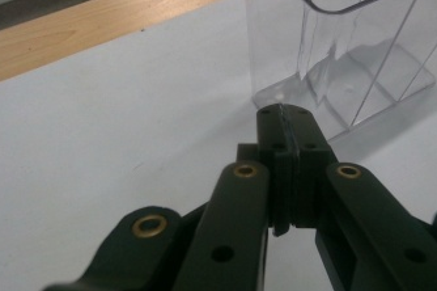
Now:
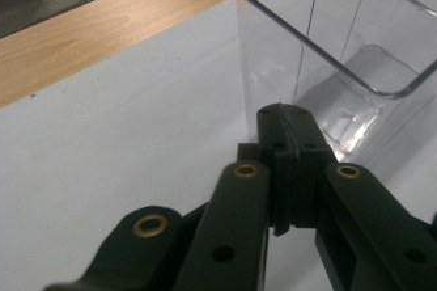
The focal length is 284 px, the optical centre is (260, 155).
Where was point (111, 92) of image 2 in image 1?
[203, 32]
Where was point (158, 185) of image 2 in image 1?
[244, 99]
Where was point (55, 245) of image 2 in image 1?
[163, 133]
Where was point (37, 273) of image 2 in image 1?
[150, 150]
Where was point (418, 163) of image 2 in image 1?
out of view
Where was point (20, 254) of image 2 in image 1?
[137, 137]
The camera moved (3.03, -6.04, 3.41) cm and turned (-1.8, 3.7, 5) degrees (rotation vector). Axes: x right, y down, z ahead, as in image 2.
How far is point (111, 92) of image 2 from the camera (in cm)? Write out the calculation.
Same point in image 1: (203, 32)
Lens distortion: small
Without the rotation = (203, 32) rotated by (1.8, -3.7, -5) degrees = (171, 26)
Shift in y = 26 - 92 = -66 px
Pixels from centre = 26 - 155 = -129 px
Depth = (focal length × move down - pixels from centre × move ahead) / shift = (284 × (-6.04) - (-129) × 3.41) / (-66) = (-1715.36 - (-439.89)) / (-66) = -1275.47 / (-66) = 19.3 cm
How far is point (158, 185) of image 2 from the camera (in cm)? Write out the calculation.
Same point in image 1: (244, 99)
Lens distortion: small
Without the rotation = (244, 99) rotated by (1.8, -3.7, -5) degrees = (220, 92)
Shift in y = 92 - 185 = -93 px
Pixels from centre = 92 - 155 = -63 px
Depth = (focal length × move down - pixels from centre × move ahead) / shift = (284 × (-6.04) - (-63) × 3.41) / (-93) = (-1715.36 - (-214.83)) / (-93) = -1500.53 / (-93) = 16.1 cm
